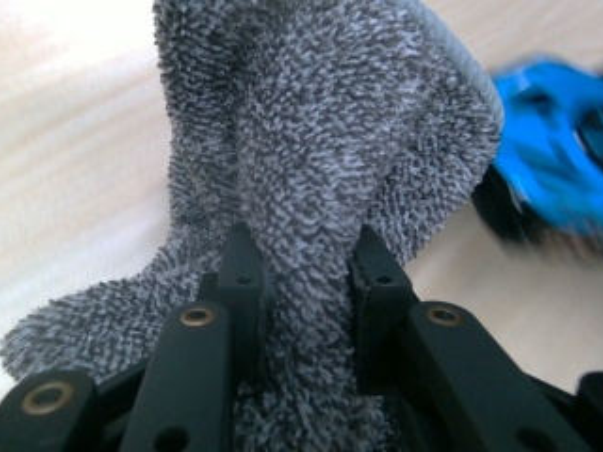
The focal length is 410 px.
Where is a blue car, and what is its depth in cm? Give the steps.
Location: (568, 187)
Edge pixels: (563, 237), (588, 75)
Size in pixels = √((588 - 563)² + (237 - 75)²) = 164 px
True size ≈ 5.7 cm
Depth = focal length · true size / size in pixels = 410 · 5.7 / 164 = 14.2 cm
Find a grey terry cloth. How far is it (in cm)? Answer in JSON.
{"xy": [334, 108], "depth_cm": 9.0}
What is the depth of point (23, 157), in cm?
16.2
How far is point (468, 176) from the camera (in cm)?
10.8
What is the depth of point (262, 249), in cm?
8.9
